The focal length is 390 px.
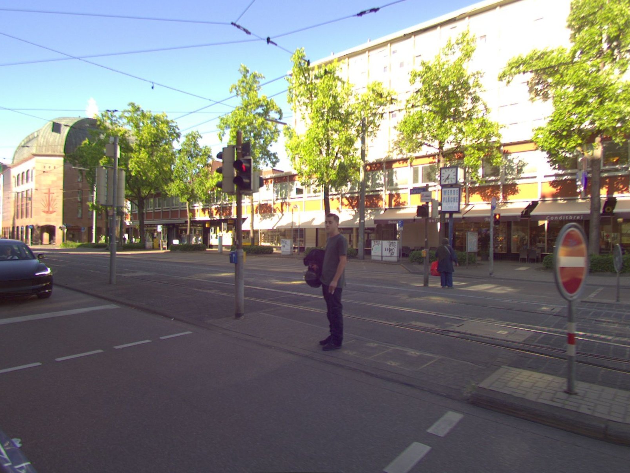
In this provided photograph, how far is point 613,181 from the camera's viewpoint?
22976 millimetres

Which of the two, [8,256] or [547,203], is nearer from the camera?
[8,256]

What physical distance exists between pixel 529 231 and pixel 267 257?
21.7 m

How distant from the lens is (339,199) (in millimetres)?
35691

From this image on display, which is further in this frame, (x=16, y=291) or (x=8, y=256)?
(x=8, y=256)

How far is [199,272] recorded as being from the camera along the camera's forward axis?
53.0 ft

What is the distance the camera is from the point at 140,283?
11.5 m

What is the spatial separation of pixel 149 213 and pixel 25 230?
36.7 meters

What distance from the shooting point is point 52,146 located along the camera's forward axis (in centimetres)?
7072

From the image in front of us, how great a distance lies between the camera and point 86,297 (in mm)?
9240

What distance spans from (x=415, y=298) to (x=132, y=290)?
23.6 ft

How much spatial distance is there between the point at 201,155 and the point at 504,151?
106 feet

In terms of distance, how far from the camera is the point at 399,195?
31798mm

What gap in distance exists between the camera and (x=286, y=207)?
40.1m

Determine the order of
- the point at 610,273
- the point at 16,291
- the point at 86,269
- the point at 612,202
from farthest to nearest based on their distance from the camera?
the point at 612,202 → the point at 610,273 → the point at 86,269 → the point at 16,291

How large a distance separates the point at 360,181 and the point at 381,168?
172 inches

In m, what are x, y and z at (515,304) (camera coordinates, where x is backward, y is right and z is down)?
(-9.18, 4.59, 1.51)

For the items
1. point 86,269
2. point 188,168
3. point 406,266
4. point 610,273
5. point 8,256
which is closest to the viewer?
point 8,256

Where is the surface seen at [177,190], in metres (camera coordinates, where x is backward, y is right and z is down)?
(-41.37, -14.63, -4.69)

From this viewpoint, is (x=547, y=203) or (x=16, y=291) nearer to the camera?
(x=16, y=291)

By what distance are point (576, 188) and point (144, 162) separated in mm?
40519

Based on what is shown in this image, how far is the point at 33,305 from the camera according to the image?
27.0ft

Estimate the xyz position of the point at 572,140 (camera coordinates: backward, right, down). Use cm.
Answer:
(-1998, 1280, -461)
